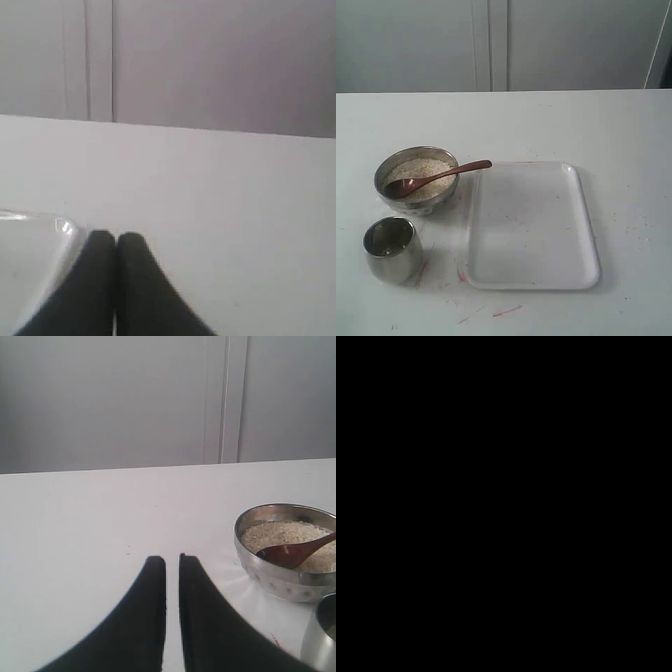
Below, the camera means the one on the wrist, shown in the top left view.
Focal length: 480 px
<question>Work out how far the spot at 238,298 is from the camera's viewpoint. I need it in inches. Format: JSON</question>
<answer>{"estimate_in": 15.2}</answer>
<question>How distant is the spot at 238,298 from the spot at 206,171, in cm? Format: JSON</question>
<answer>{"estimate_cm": 21.1}</answer>
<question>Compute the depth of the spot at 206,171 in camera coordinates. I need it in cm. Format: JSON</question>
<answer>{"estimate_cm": 57.3}</answer>
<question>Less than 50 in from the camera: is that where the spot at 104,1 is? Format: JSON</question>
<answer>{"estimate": true}</answer>
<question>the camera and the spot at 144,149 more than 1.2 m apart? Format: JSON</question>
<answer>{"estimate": false}</answer>
